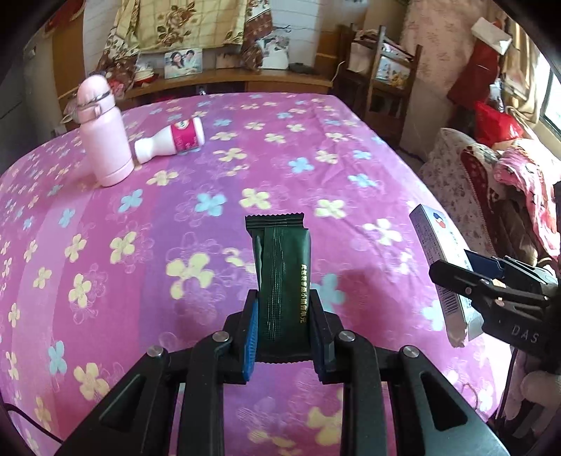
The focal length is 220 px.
The small white bottle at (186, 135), when compared with the dark green foil sachet in the photo, sits on the left.
In image terms, the vertical direction the dark green foil sachet must move to reach the pink flask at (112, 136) is up.
In the photo, the dark green foil sachet appears, relative to the pink flask, more to the right.
Vertical direction of the dark green foil sachet from the small white bottle in the frame: down
Judged by distance to the camera, the dark green foil sachet versus the small white bottle is closer.
